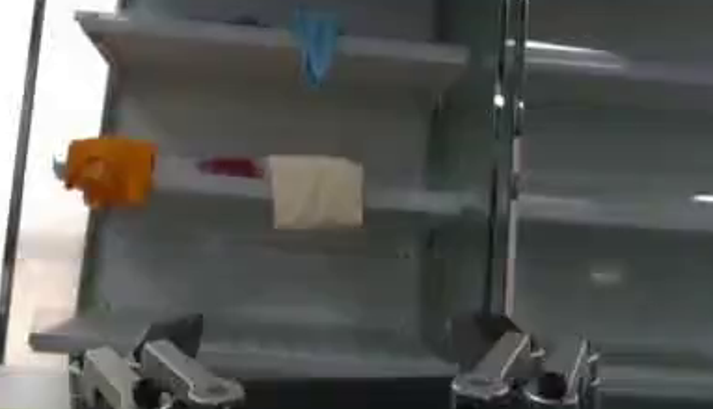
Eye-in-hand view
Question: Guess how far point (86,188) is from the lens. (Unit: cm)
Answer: Around 125 cm.

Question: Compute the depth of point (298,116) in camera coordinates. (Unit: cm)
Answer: Around 170 cm.

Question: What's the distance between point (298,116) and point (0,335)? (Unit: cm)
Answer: Around 92 cm.

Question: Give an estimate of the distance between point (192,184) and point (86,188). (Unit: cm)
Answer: Around 22 cm.

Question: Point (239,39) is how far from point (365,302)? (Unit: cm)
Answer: Around 76 cm.

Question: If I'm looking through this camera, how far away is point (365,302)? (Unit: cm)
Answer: Around 167 cm.

